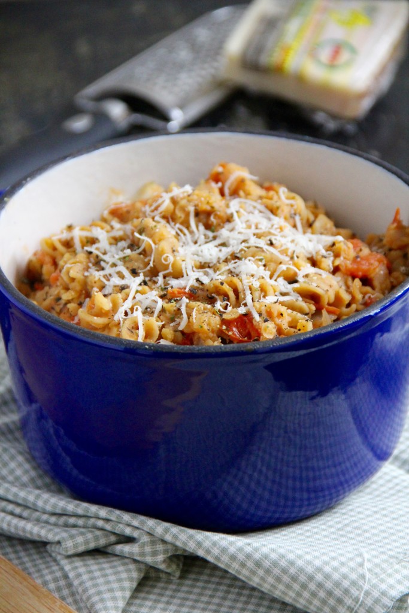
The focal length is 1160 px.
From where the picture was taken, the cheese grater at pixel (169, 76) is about 69.9 centimetres away.
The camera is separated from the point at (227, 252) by 43.7 centimetres.
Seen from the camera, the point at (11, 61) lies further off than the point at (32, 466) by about 37.5 centimetres.
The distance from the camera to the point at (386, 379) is 41.5 centimetres.
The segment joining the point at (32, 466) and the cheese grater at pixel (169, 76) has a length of 32.0 centimetres.
